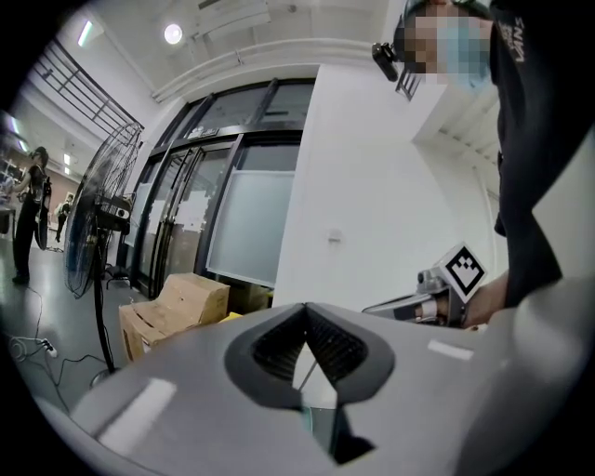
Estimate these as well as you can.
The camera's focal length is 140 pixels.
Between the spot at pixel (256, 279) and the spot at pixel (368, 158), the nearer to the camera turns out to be the spot at pixel (368, 158).
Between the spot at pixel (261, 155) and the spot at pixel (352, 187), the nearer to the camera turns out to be the spot at pixel (352, 187).
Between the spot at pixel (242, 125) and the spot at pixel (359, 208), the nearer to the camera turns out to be the spot at pixel (359, 208).
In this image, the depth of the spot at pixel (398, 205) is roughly 98.8 cm.
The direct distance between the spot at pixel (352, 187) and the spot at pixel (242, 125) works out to 183.2 cm.
